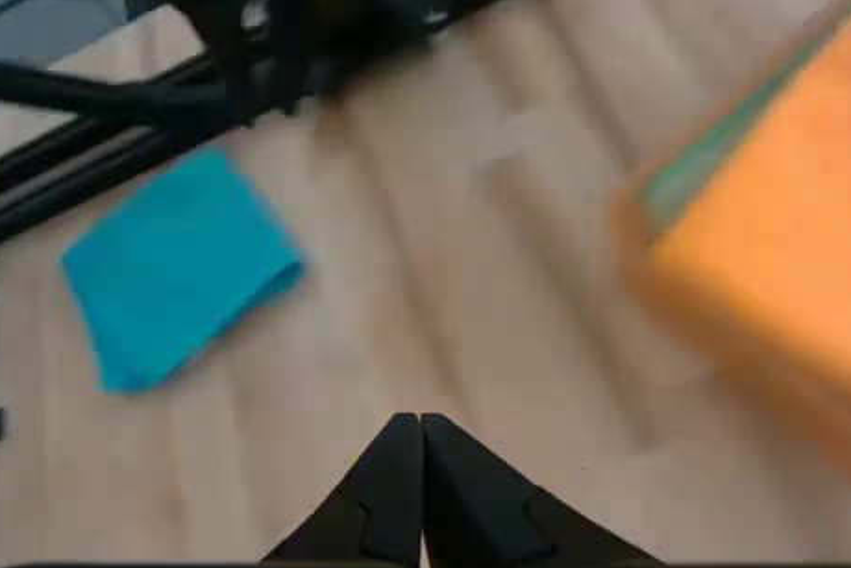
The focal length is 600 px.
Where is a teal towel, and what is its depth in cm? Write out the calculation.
Location: (182, 265)
Endpoints: (87, 331), (265, 198)
Apparent size = √((265 − 87)² + (331 − 198)²) = 222 px
Actual size ≈ 15.6 cm
Distance = focal length × actual size ÷ apparent size = 600 × 15.6 ÷ 222 = 42.2 cm
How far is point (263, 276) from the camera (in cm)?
39.1
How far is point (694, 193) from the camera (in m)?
0.271
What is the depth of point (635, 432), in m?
0.307
